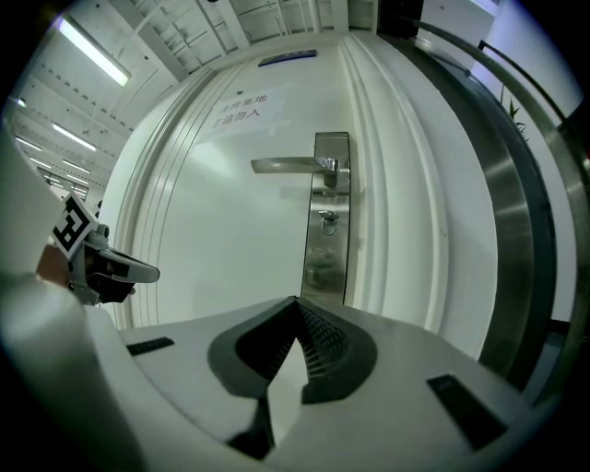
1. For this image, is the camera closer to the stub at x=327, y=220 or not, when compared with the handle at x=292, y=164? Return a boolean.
false
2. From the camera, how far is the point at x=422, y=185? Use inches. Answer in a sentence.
The distance from the camera to the point at x=422, y=185 is 6.0 inches.
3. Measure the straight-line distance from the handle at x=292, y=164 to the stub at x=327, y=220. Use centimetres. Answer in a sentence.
The segment joining the handle at x=292, y=164 and the stub at x=327, y=220 has a length of 9.9 centimetres.
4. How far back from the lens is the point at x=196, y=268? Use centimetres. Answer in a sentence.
In this image, the depth of the point at x=196, y=268 is roughly 27.0 centimetres.
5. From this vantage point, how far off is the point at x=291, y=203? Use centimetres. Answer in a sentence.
Measured from the camera, the point at x=291, y=203 is 24.5 centimetres away.
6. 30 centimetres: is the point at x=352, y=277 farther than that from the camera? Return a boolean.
false
